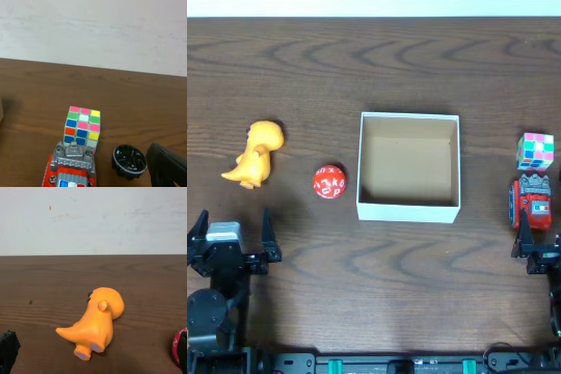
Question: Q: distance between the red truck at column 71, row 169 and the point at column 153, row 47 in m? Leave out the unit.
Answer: 0.519

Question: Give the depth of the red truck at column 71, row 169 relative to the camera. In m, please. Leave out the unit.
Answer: 0.191

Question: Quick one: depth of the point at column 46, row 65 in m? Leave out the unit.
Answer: 0.570

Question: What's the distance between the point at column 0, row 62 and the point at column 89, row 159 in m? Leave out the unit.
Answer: 0.482

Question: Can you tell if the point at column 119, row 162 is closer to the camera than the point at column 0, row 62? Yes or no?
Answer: yes

